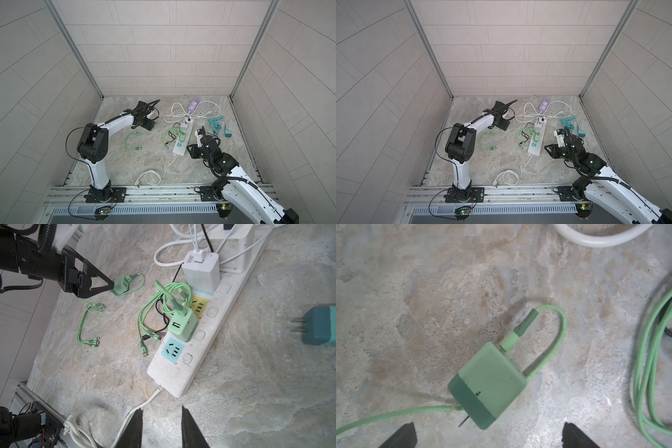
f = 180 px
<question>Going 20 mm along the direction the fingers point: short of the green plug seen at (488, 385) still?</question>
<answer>yes</answer>
